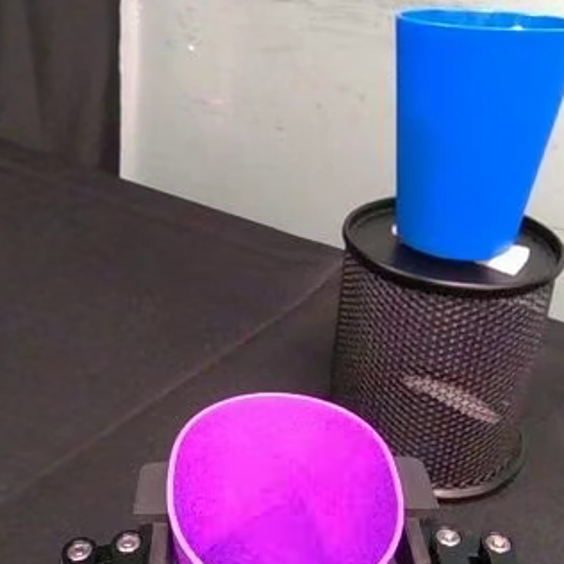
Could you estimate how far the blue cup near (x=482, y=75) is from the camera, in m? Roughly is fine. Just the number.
0.22
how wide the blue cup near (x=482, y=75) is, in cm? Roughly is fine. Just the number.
5
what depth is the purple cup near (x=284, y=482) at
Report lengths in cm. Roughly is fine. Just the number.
17
